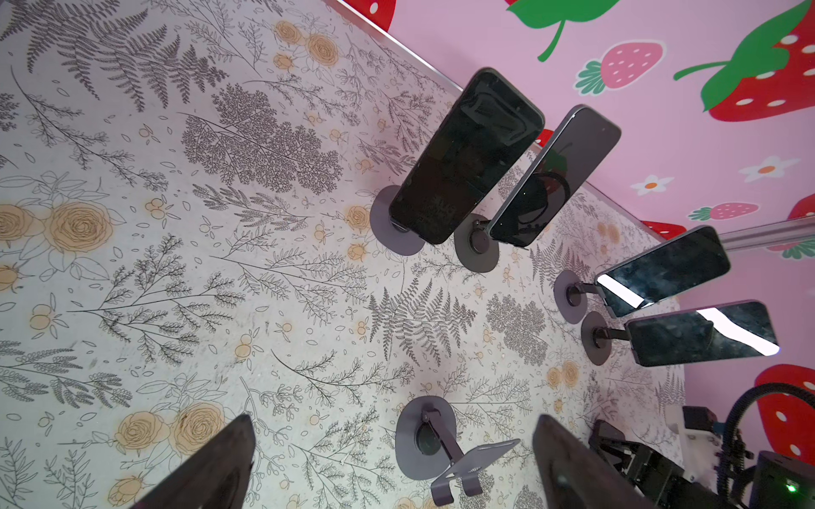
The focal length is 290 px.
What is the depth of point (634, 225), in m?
0.627
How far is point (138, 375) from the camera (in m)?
0.233
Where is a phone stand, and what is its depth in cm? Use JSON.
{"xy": [394, 237], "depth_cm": 35.8}
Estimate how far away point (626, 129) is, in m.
0.481
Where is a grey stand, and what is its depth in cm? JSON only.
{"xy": [595, 333], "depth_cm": 49.5}
